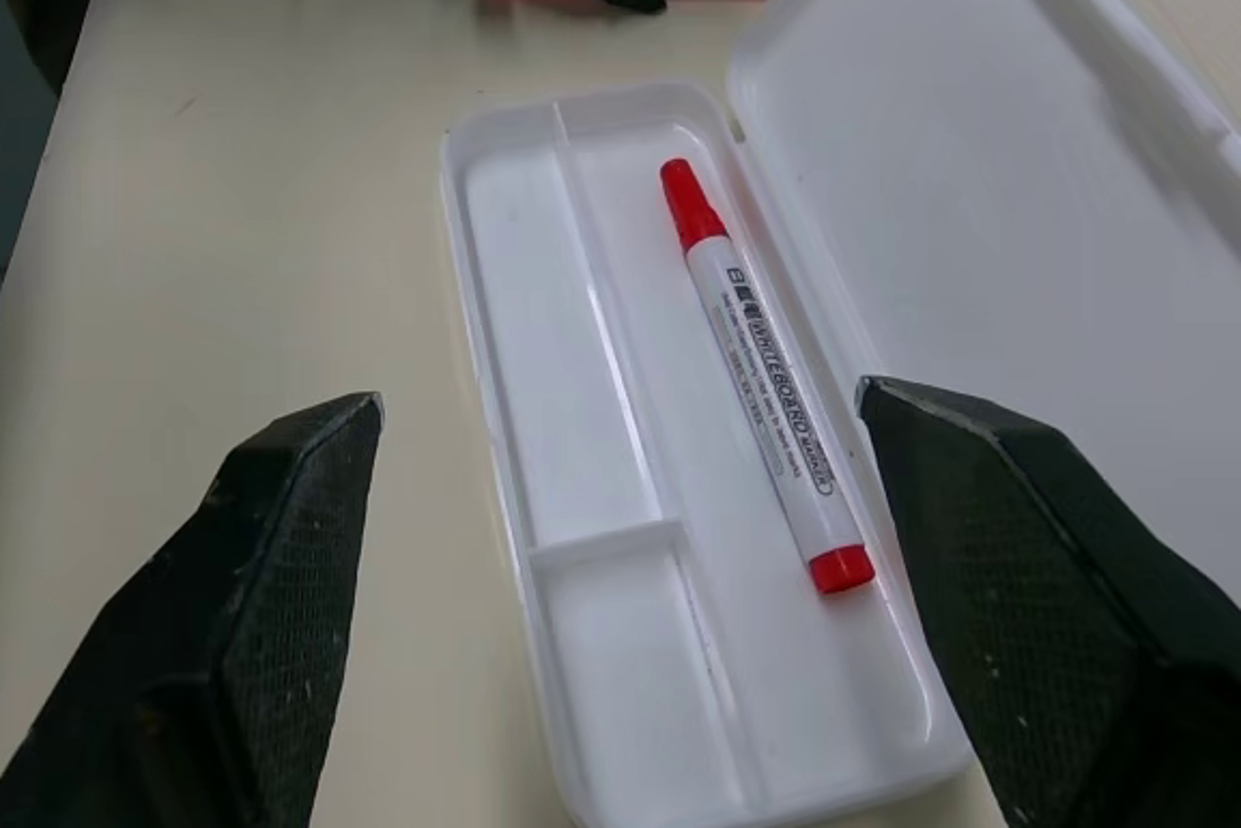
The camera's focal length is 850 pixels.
Suppose the red marker @ (x=822, y=523) gets flicked horizontally so it leaves the picture as soon as possible. Does it go right or left?
1: left
2: right
2
Compared with the right side of the image, does the left side show less or more of the lid @ (x=999, y=179)?
1: more
2: less
2
If one sentence says the red marker @ (x=822, y=523) is not left of centre and another says the red marker @ (x=822, y=523) is not right of centre, which sentence is wrong, the first or the second?
1: the first
2: the second
2
If you cut the photo in half but wanted to keep the lid @ (x=999, y=179), which half would you keep, right or left?
1: left
2: right
2
